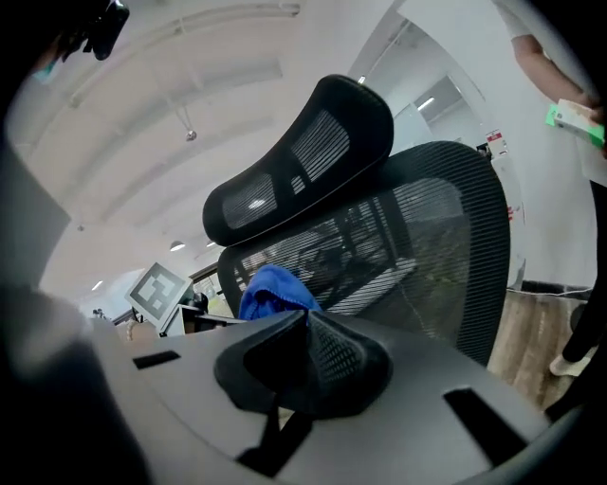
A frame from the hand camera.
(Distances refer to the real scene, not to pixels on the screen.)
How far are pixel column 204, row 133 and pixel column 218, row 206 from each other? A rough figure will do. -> That's roughly 3604 millimeters.
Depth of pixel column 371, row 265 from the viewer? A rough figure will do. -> Looks like 171 millimeters.
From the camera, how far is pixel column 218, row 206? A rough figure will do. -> The camera is 267 millimeters from pixel column 218, row 206.
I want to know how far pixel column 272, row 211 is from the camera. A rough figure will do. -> Estimated at 233 millimeters.
